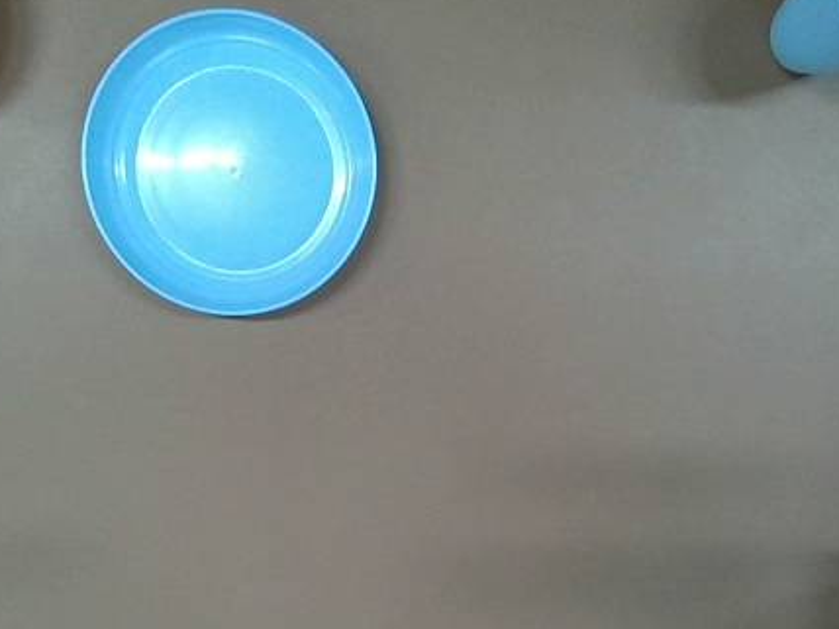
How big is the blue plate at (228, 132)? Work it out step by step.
Real span ≈ 20.0 cm
Edges: (229, 10), (229, 314)
Span in the image = 314 − 10 = 304 px
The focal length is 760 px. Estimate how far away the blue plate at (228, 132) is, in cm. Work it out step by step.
Distance from the camera = focal length × real span ÷ span in the image = 760 × 20.0 ÷ 304 = 50.0 cm
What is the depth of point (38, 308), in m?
0.550
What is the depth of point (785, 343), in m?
0.569
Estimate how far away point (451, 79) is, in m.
0.526
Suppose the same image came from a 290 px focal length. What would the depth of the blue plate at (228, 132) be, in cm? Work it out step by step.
Distance from the camera = focal length × real span ÷ span in the image = 290 × 20.0 ÷ 304 = 19.1 cm
